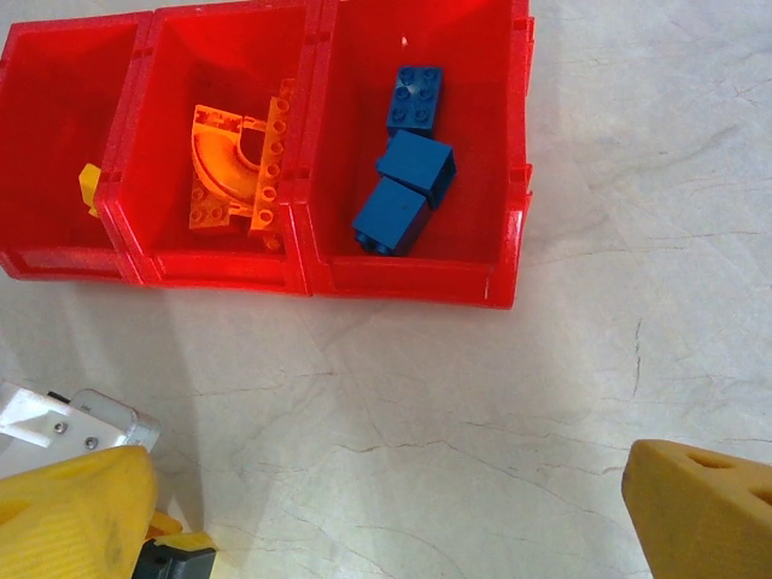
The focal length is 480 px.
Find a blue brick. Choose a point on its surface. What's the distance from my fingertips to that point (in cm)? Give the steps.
Where the fingertips would meet: at (387, 469), depth: about 9.3 cm
Blue brick: at (422, 163), depth: about 29.2 cm
Ahead = object depth - fingertip depth = 29.2 - 9.3 = 19.9 cm
Right of the fingertips: about 2.5 cm
Down from the fingertips: about -11.4 cm
Total distance = sqrt(ahead^2 + right^2 + down^2) = sqrt(19.9^2 + 2.5^2 + (-11.4)^2) = 23.1 cm
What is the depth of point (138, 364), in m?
0.34
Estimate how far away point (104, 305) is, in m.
0.36
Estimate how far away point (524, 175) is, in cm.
23.4
